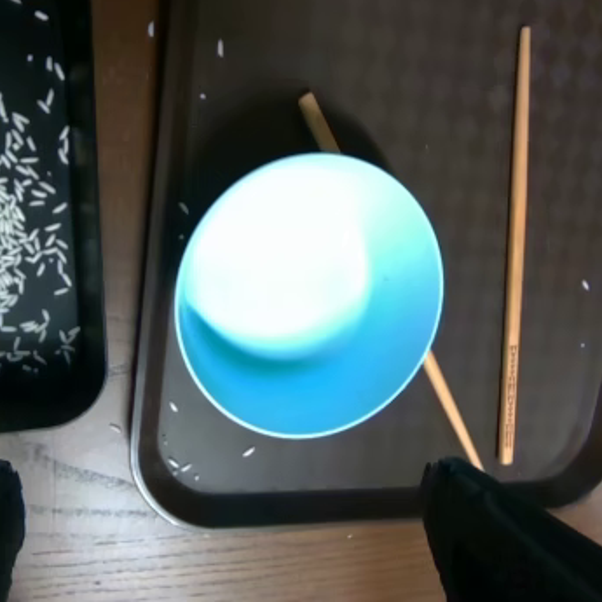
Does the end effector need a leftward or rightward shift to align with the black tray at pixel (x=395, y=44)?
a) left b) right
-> b)
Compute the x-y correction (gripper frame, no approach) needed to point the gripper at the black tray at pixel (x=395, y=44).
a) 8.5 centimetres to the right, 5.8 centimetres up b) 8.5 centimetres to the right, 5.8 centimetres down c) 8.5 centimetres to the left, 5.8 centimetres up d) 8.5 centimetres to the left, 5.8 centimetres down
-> a)
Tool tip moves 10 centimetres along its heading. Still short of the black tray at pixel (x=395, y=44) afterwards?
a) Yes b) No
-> a)
